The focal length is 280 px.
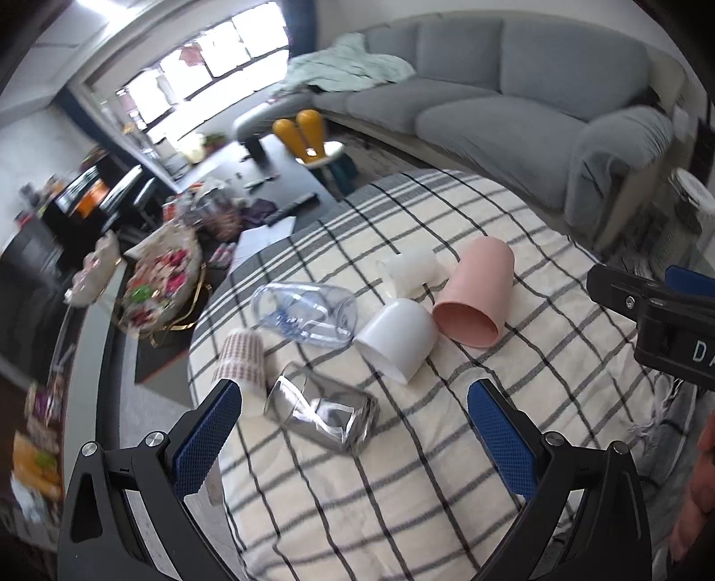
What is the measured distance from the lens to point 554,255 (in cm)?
29.2

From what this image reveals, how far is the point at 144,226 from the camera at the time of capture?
1.894m

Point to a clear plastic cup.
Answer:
[304,313]

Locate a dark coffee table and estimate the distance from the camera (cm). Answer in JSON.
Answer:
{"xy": [250, 178], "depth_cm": 96.1}

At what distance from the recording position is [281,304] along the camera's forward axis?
0.294 m

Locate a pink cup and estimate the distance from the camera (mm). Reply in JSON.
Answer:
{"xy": [476, 299], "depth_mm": 223}

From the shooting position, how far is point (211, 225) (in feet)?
2.209

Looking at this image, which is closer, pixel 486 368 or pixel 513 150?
pixel 486 368

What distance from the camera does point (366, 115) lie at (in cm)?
121.3

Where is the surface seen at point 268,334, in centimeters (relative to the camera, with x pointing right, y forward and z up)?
(-11.7, 36.0, -4.2)

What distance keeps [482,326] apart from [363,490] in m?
0.205

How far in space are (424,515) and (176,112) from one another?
16.222ft

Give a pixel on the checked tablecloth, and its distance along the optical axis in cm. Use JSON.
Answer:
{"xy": [402, 491], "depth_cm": 21.0}

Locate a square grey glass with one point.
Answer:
(321, 411)

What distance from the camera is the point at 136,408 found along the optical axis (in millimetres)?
1019

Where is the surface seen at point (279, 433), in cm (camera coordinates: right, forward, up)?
(-8.5, 27.6, -14.6)

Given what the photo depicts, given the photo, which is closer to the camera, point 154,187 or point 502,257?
point 502,257

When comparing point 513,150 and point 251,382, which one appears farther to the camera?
point 513,150

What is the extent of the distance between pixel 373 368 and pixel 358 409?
0.252 ft

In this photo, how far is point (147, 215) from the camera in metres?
1.904

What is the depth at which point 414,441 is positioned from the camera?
0.774 feet

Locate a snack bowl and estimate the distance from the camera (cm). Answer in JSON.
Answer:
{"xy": [156, 281], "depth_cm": 54.8}

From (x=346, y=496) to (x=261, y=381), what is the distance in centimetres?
15.2
